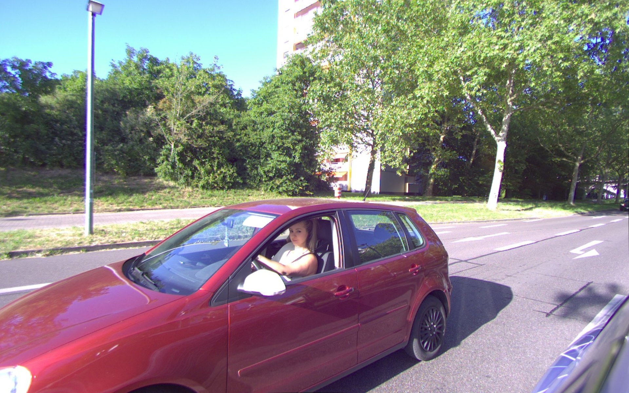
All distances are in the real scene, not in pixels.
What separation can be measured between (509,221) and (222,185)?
1670 cm

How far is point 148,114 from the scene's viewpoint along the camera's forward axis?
20078mm

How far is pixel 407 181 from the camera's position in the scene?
163 ft

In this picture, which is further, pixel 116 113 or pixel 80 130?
pixel 116 113

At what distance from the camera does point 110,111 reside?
20.8 m

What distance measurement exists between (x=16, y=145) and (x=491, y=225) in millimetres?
24130

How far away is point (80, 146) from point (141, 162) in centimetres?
304

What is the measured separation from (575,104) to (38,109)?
34.5 metres

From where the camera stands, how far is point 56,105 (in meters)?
20.3

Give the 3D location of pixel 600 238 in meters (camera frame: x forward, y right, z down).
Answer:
(11.46, 10.21, 1.55)

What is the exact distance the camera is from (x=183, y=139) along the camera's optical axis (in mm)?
18952

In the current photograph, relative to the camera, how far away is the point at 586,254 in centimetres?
846

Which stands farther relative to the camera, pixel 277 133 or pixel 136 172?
pixel 277 133

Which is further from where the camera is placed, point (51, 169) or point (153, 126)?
point (153, 126)

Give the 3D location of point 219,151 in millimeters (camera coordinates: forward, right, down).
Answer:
(21184, -5896, -2559)

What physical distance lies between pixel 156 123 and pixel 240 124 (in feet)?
17.5

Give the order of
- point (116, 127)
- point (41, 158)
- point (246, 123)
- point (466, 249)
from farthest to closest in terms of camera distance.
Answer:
1. point (246, 123)
2. point (116, 127)
3. point (41, 158)
4. point (466, 249)

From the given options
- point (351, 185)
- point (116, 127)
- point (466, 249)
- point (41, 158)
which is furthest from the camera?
point (351, 185)

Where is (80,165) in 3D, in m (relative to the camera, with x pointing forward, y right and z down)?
(18.29, -12.95, -1.48)

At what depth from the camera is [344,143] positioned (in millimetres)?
21431

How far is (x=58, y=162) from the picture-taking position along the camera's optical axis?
17.6 meters

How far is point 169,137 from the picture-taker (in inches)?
747

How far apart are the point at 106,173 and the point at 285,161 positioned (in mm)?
10493
